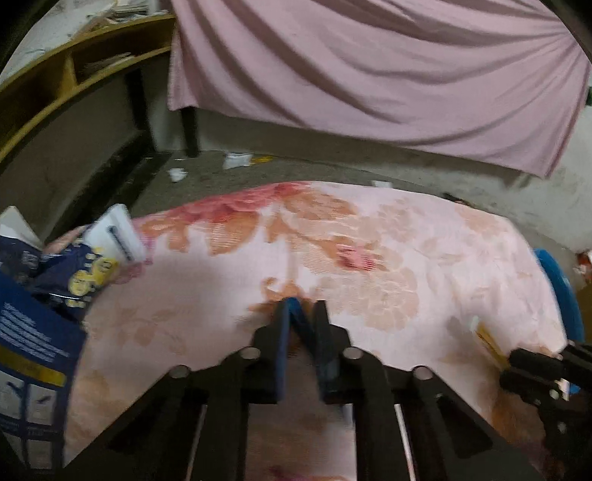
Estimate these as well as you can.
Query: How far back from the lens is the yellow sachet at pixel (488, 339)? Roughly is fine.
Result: The depth is 10 cm.
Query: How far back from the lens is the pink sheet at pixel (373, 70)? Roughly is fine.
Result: The depth is 60 cm.
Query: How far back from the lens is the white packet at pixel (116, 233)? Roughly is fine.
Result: The depth is 10 cm.
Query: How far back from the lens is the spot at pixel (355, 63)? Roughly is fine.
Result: The depth is 59 cm.
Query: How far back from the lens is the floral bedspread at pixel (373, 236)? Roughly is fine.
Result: The depth is 13 cm.
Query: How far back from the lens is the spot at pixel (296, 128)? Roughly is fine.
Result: The depth is 91 cm.
